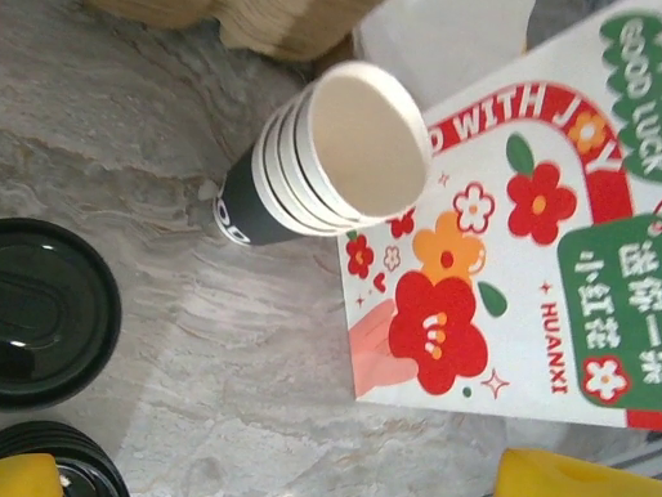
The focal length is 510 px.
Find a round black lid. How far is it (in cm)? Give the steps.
Location: (17, 307)
Edges: (14, 219), (14, 408)
Size in the image = 408 − 219 = 189 px
True size ≈ 8.5 cm
Depth = focal length × true size / size in the image = 510 × 8.5 / 189 = 22.9 cm
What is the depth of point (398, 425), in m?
0.462
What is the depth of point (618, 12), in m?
0.242
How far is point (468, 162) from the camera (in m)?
0.328
